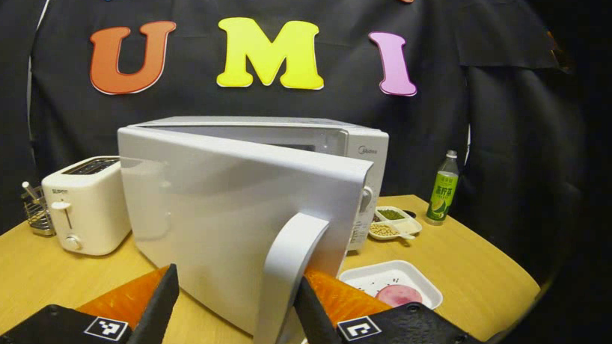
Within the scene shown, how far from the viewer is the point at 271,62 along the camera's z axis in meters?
0.668

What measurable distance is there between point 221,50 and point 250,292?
0.721 m

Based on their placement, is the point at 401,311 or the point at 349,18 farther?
the point at 349,18

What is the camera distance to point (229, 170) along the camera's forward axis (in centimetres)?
15.6

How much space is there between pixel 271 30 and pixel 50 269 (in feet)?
2.970

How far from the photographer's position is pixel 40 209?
0.799 feet

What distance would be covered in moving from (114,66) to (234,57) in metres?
0.388

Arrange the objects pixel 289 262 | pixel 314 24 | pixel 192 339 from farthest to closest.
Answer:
1. pixel 314 24
2. pixel 192 339
3. pixel 289 262

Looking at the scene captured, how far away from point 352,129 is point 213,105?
0.466 m

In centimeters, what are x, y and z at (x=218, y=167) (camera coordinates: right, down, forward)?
(-6.1, -0.3, 16.0)

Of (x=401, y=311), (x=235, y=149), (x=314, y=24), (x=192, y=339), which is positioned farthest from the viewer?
(x=314, y=24)

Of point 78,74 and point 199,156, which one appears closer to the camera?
point 199,156

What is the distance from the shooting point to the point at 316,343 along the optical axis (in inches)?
3.17

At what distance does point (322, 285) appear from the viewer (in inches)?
4.64

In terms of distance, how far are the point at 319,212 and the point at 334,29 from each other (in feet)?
2.692

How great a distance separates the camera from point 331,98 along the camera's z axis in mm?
736

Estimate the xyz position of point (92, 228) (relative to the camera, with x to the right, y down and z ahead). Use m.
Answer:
(-0.320, 0.106, 0.250)

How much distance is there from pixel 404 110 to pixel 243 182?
0.817 meters

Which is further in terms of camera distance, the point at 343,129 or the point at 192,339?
the point at 343,129

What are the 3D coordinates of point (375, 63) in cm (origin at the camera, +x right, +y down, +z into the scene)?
(27.1, -42.4, 75.1)

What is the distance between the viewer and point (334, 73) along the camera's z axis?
72.8cm

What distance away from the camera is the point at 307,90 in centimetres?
71.5

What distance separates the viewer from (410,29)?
751 millimetres
